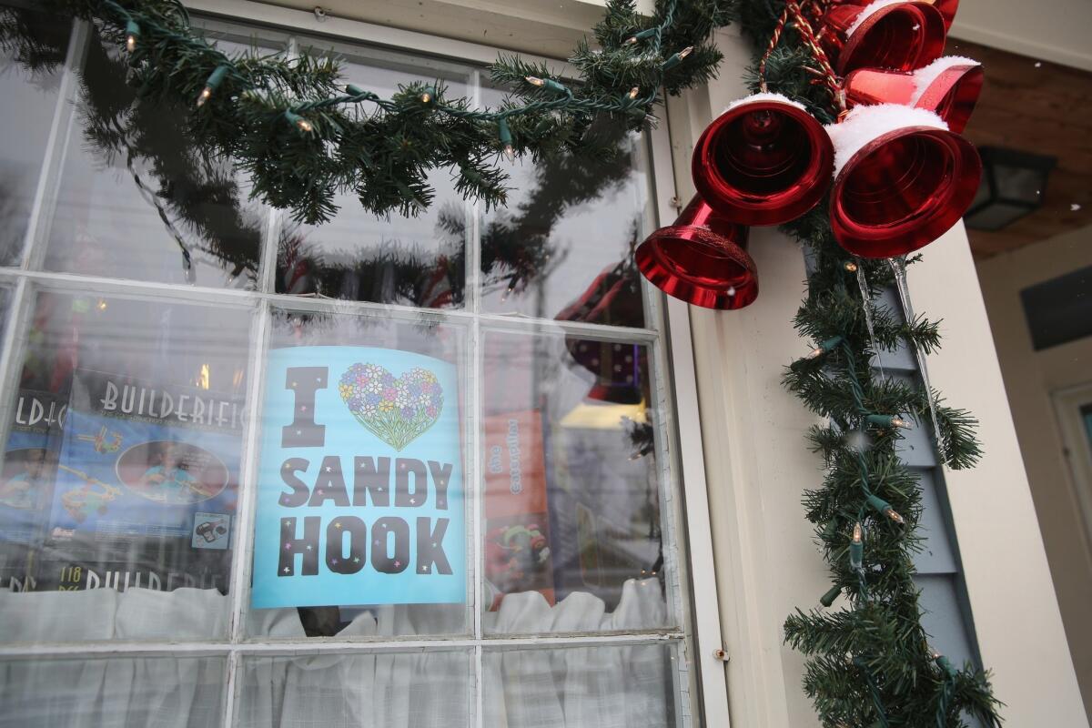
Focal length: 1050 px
In this picture, how far from the camera is the product box in window display at pixel (143, 488) in meters? Answer: 1.21 meters.
please estimate depth for the window pane at pixel (360, 480)
In meters, please. Answer: 1.29 meters.
Quick one: depth of the point at (292, 597) in meters? Answer: 1.23 meters.
What is the depth value of the point at (648, 315) in meters? Answer: 1.49 meters.
How far back from the lens is the point at (177, 269) in meters? Answer: 1.31 meters.
